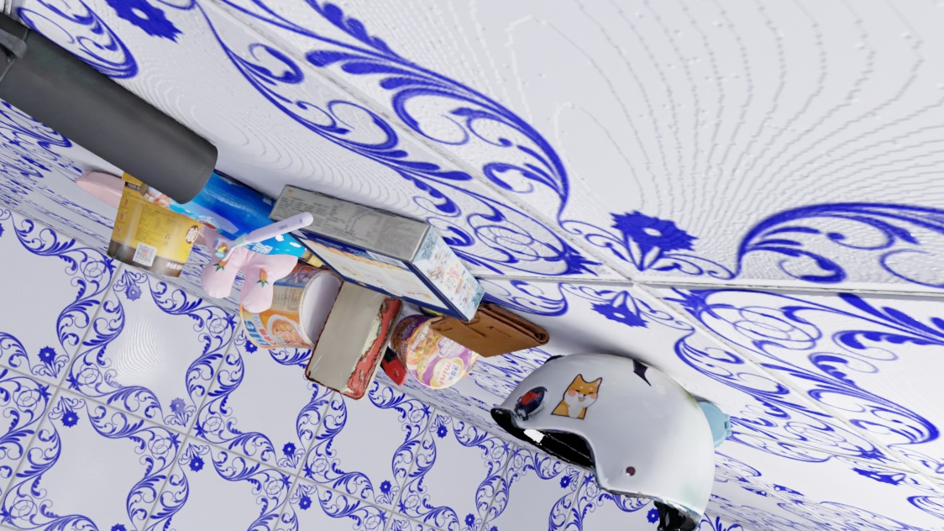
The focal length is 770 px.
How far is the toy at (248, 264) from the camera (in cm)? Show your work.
Edges: (202, 231), (297, 263)
Physical span parallel to the image plane ≈ 12.0 cm
Apparent span = sqrt((297 - 202)^2 + (263 - 231)^2) = 100 px
Depth = focal length * physical span / apparent span = 770 * 12.0 / 100 = 92.4 cm
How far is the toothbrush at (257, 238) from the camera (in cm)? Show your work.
Edges: (214, 254), (312, 217)
Physical span parallel to the image plane ≈ 11.0 cm
Apparent span = sqrt((312 - 214)^2 + (254 - 217)^2) = 105 px
Depth = focal length * physical span / apparent span = 770 * 11.0 / 105 = 80.7 cm
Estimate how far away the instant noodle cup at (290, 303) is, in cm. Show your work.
Edges: (239, 309), (331, 308)
Physical span parallel to the image plane ≈ 14.2 cm
Apparent span = sqrt((331 - 239)^2 + (309 - 308)^2) = 92 px
Depth = focal length * physical span / apparent span = 770 * 14.2 / 92 = 118.8 cm
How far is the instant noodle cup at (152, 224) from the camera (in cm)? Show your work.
Edges: (117, 212), (192, 247)
Physical span parallel to the image plane ≈ 10.6 cm
Apparent span = sqrt((192 - 117)^2 + (247 - 212)^2) = 83 px
Depth = focal length * physical span / apparent span = 770 * 10.6 / 83 = 98.3 cm
